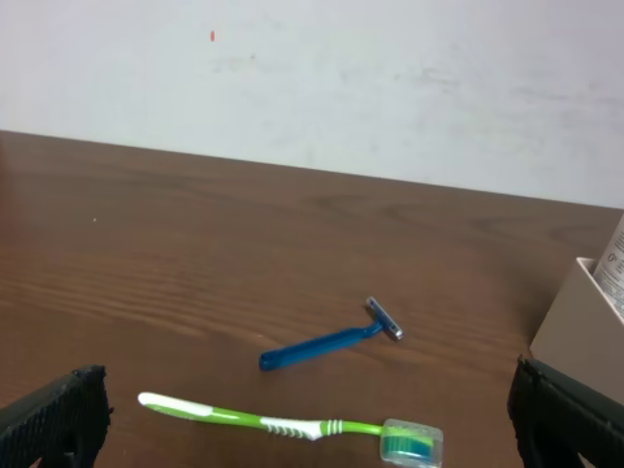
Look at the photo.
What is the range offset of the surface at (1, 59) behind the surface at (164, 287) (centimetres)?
22.0 cm

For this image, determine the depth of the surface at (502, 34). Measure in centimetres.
50.8 cm

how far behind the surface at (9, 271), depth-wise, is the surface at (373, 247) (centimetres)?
9.2 cm

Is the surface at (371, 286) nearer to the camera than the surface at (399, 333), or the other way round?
The surface at (399, 333)

